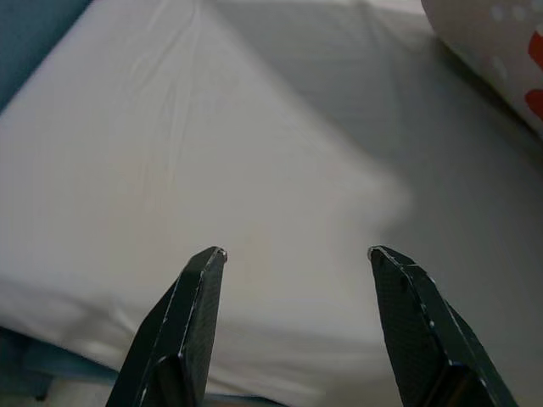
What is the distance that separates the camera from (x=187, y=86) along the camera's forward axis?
396 mm

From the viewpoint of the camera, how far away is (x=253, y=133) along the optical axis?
0.36m

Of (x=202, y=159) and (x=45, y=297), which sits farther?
(x=202, y=159)

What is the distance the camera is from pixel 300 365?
259mm

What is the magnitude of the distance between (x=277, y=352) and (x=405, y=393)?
0.19 m

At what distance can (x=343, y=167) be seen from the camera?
33.9 centimetres

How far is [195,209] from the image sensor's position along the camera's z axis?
0.952ft

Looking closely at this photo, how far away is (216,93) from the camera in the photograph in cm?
39.3

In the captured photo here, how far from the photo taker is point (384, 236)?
29.3 centimetres

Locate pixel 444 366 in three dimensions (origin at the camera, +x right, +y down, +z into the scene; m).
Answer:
(0.033, 0.032, 0.066)

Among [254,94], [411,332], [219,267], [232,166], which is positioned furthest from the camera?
[254,94]

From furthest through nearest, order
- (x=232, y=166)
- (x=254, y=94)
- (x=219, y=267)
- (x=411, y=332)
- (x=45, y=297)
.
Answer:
(x=254, y=94), (x=232, y=166), (x=45, y=297), (x=219, y=267), (x=411, y=332)

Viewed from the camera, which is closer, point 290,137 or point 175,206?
point 175,206

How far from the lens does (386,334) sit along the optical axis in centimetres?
9.5

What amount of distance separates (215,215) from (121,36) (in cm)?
30.3

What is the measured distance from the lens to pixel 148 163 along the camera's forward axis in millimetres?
315

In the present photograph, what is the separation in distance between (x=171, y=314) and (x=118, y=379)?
0.02 meters

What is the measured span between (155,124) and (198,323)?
12.10 inches

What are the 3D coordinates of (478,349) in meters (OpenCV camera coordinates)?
(0.040, 0.029, 0.068)

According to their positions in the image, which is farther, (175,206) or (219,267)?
(175,206)

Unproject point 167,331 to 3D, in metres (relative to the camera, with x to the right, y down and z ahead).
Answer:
(-0.022, 0.027, 0.071)

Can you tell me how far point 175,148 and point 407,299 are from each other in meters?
0.29

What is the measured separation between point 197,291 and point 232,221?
0.20 m
